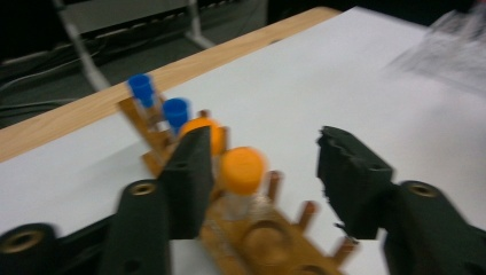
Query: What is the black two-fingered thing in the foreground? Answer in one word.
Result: Gripper
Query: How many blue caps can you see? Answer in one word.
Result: Two
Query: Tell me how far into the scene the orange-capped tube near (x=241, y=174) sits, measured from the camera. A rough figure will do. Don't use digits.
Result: eleven centimetres
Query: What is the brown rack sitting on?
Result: The brown rack is sitting on a white table.
